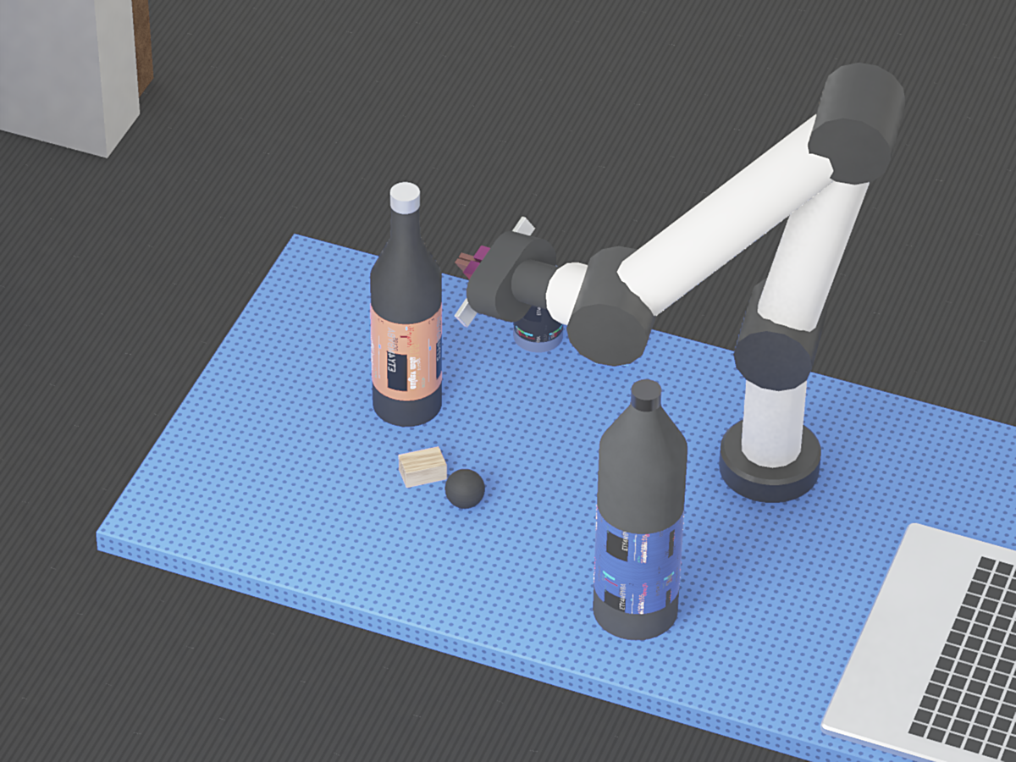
Measure the bottle located at (405,319) to pixel (880,100), straight line. Round it.
0.6 meters
Measure pixel (759,235) to the block located at (422,466), straight line. Round it.
0.5 meters
Measure pixel (902,594) to the ball located at (465,488), straight line. Round it.
0.5 meters
Measure pixel (444,259) to pixel (733,483), straight line. Round it.
1.7 meters
Measure pixel (986,754) to pixel (312,495), straight line. Round it.
0.8 meters
In this picture, how far from the camera is the bottle located at (405,319)? Round it.
3.9 meters
